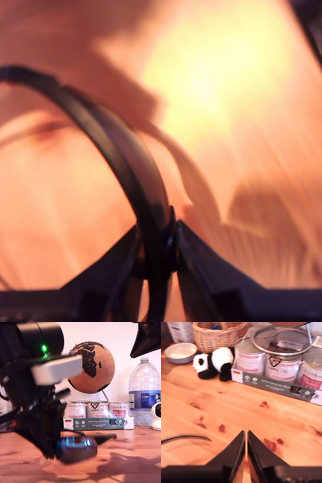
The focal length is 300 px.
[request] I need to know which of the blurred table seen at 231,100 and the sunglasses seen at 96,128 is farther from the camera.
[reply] blurred table
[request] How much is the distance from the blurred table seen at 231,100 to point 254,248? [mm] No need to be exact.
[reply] 77
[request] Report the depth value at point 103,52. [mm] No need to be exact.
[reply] 178
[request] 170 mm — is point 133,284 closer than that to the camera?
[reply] Yes.
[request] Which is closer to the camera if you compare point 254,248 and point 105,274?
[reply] point 105,274
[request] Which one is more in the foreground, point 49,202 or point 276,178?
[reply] point 276,178
